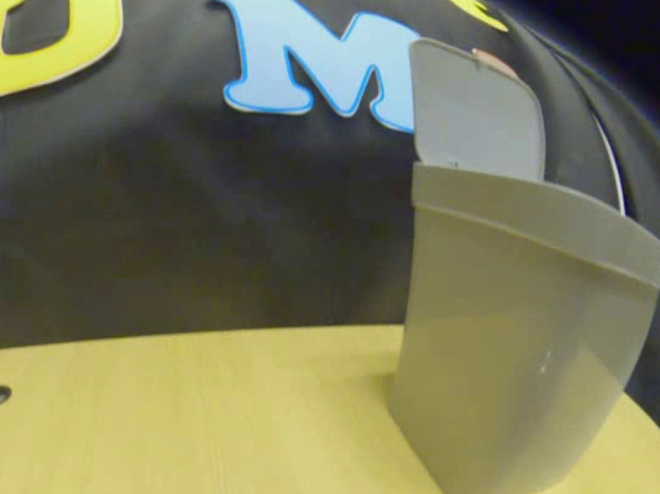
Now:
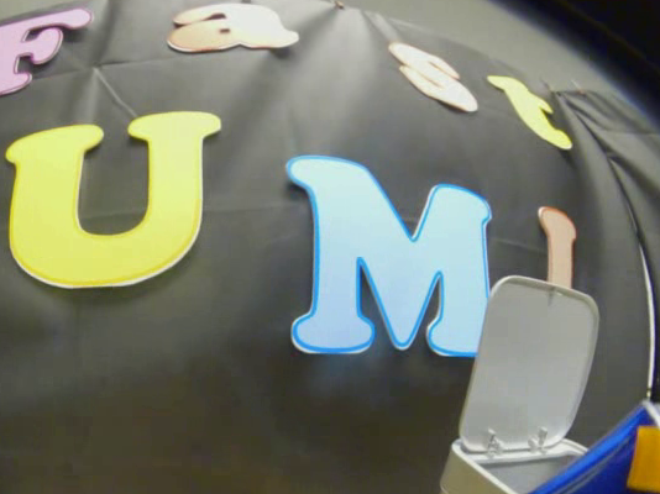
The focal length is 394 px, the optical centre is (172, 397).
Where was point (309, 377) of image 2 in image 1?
[251, 137]
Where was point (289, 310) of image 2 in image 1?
[220, 79]
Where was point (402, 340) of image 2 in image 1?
[344, 108]
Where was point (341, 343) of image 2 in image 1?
[279, 105]
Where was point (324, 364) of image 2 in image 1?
[265, 127]
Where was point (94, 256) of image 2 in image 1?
[18, 68]
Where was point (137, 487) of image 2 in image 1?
[84, 274]
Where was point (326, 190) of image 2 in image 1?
[246, 4]
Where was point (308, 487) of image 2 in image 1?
[270, 257]
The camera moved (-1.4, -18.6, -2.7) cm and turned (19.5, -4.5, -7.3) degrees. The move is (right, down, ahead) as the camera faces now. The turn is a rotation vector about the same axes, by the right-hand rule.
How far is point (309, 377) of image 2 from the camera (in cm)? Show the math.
In image 1: (251, 137)
Lens distortion: too large to triangulate
Depth: about 56.0 cm
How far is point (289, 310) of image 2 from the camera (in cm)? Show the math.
In image 1: (220, 79)
Lens distortion: too large to triangulate
Depth: about 54.8 cm
